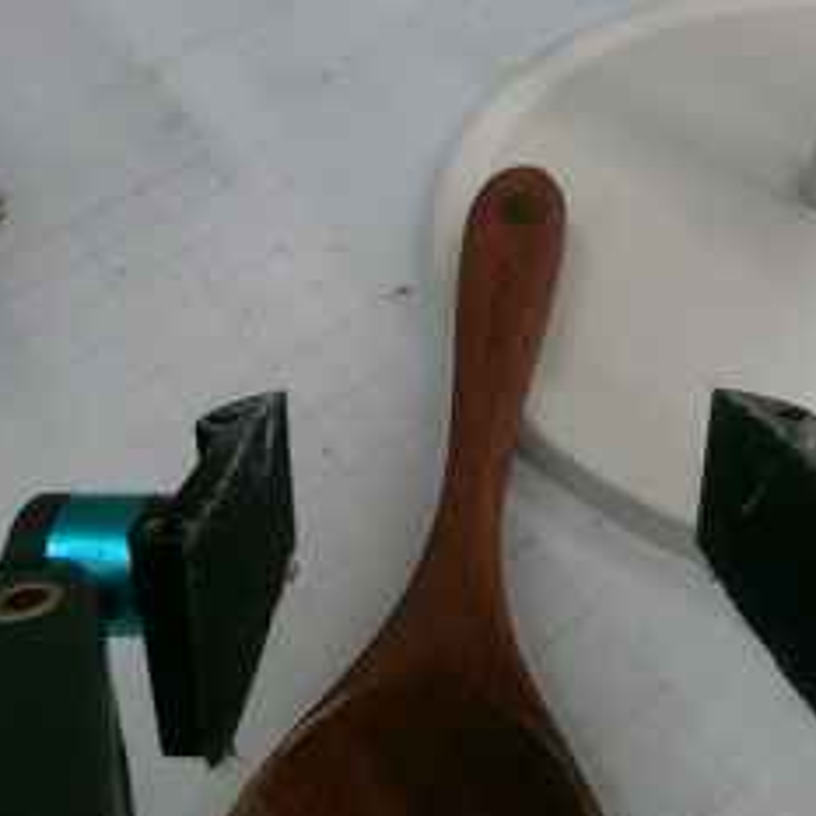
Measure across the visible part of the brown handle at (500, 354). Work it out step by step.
Physical size ≈ 1.6 cm
Edges: (456, 347), (532, 359)
Size in the image = sqrt((532 - 456)^2 + (359 - 347)^2) = 77 px
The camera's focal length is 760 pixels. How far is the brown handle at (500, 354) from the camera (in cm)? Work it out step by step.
Distance from the camera = focal length * physical size / size in the image = 760 * 1.6 / 77 = 15.8 cm
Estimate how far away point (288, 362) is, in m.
0.198
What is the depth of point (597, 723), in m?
0.138
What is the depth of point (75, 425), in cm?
19.7
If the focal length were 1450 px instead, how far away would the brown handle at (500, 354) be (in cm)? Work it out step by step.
Distance from the camera = focal length * physical size / size in the image = 1450 * 1.6 / 77 = 30.1 cm
